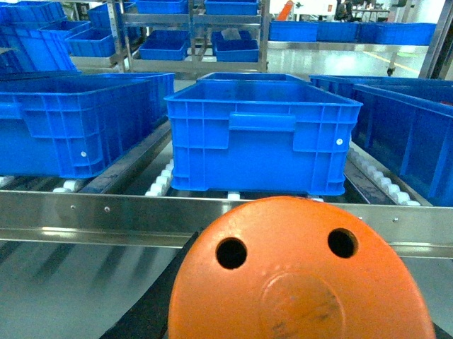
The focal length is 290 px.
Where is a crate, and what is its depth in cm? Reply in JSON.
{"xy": [261, 135], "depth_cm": 44.9}
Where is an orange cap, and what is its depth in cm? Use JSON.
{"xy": [301, 275], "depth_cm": 7.0}
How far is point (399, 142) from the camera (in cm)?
58.3
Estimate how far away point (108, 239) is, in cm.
46.7
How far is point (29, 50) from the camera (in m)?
1.045
